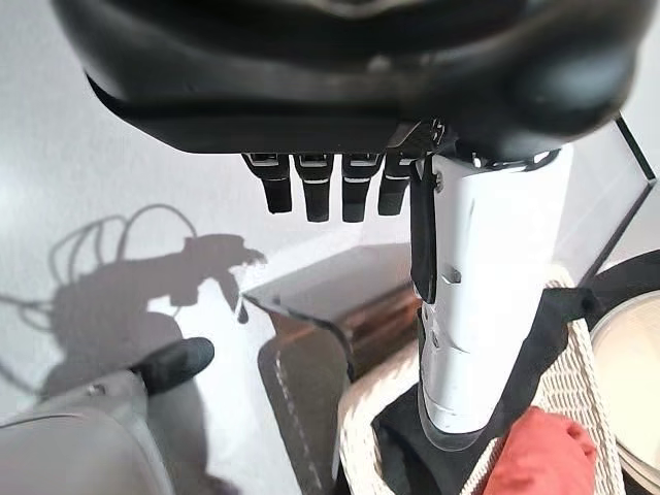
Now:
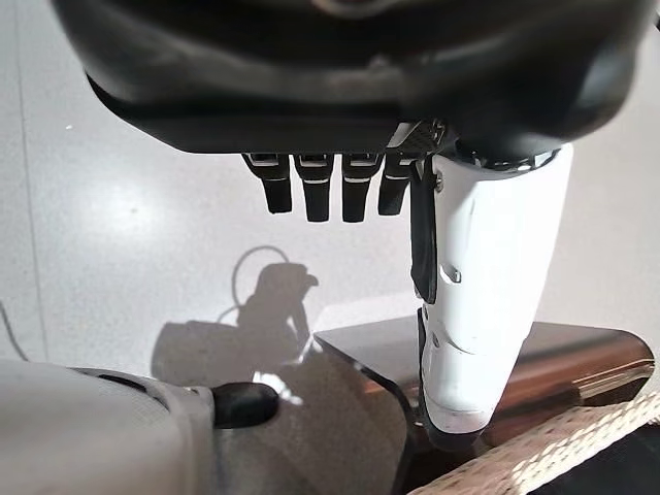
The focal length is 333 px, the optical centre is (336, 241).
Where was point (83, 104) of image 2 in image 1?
out of view
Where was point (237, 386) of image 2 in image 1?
[165, 349]
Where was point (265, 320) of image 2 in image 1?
[185, 275]
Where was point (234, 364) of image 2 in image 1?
[157, 328]
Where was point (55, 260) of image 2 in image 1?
out of view
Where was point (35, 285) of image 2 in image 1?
out of view
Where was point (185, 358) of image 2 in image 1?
[93, 332]
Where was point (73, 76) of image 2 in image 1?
out of view
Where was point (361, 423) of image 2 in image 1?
[301, 357]
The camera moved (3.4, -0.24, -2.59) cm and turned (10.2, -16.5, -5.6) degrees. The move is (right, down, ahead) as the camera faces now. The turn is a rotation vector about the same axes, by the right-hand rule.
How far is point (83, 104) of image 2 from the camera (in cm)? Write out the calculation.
In image 1: out of view, so can't triangulate
Depth ≈ 61.1 cm
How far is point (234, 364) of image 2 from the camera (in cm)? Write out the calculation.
In image 1: (157, 328)
Lens distortion: small
Without the rotation = (157, 328) rotated by (-10.2, 16.5, 5.6) degrees = (251, 369)
Parallax in x = 251 − 234 = 17 px
Pixels from centre = 251 − 336 = -85 px
Depth = (focal length × move right − pixels from centre × move ahead) ÷ parallax = (333 × 3.4 − (-85) × (-2.59)) ÷ 17 = (1132.2 − 220.15) ÷ 17 = 912.05 ÷ 17 = 53.6 cm
